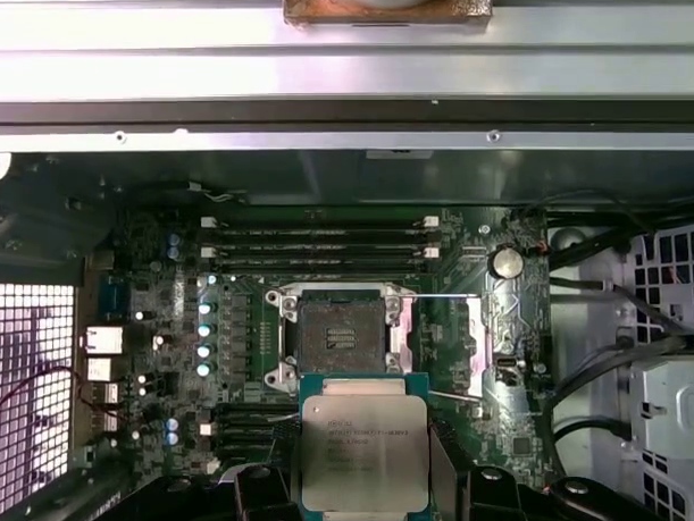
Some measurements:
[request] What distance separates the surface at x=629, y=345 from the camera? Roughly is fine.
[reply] About 32 cm
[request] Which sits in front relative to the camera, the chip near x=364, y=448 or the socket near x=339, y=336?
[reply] The chip
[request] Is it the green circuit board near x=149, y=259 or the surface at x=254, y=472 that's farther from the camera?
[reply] The green circuit board near x=149, y=259
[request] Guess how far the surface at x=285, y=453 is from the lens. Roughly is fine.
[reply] About 13 cm
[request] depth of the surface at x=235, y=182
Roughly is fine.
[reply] About 27 cm
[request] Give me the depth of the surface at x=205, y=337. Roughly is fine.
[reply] About 31 cm
